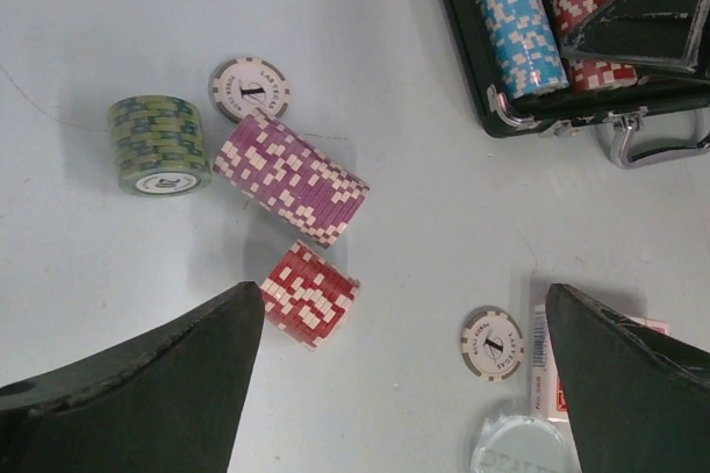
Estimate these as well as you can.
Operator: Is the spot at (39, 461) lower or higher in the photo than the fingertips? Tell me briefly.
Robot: The spot at (39, 461) is lower in the photo.
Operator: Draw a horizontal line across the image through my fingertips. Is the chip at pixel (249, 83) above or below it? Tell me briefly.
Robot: In the image, the chip at pixel (249, 83) is above the fingertips.
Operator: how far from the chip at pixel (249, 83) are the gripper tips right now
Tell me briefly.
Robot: About 17.9 cm from the chip at pixel (249, 83).
